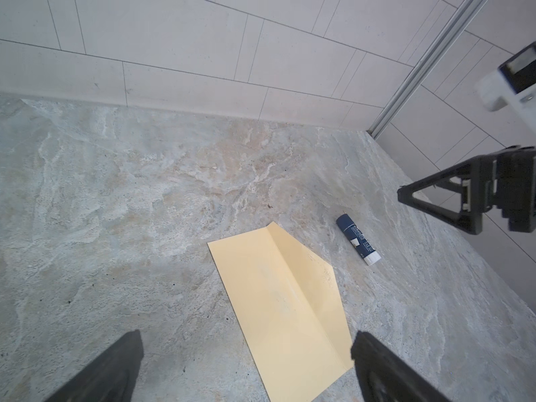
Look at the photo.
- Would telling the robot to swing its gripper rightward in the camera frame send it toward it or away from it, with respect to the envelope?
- Toward it
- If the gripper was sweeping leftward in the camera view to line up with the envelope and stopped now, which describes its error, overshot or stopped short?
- Overshot
